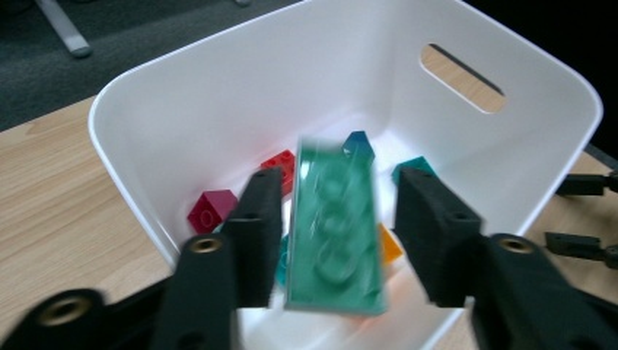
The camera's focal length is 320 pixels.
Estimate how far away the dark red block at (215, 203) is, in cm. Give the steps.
True span ≈ 3.9 cm
Edge pixels: (193, 226), (228, 191)
Span in the image = √((228 - 193)² + (226 - 191)²) = 49 px
Depth = focal length × true span / span in the image = 320 × 3.9 / 49 = 25.5 cm
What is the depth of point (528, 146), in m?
0.239
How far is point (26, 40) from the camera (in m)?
1.232
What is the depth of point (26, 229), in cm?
25.3
